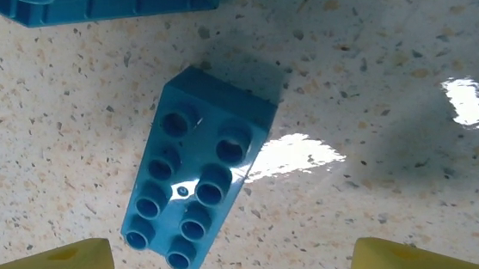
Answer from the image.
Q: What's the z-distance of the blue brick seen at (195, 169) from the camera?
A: The camera is 10.4 cm from the blue brick seen at (195, 169).
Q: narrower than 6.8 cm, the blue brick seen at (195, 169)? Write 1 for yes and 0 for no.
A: 1
